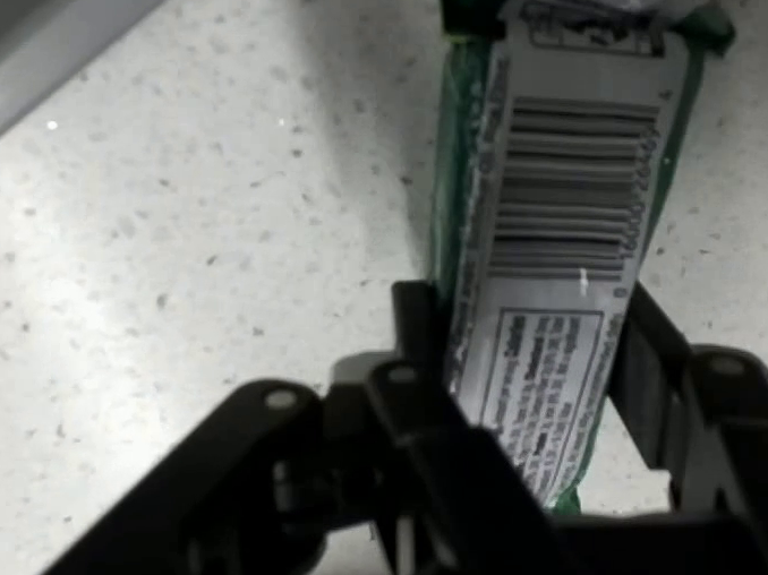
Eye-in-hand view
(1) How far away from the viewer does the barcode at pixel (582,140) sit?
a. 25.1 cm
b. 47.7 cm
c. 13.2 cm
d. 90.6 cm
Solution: c. 13.2 cm
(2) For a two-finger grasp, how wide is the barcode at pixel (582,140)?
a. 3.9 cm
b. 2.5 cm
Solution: b. 2.5 cm
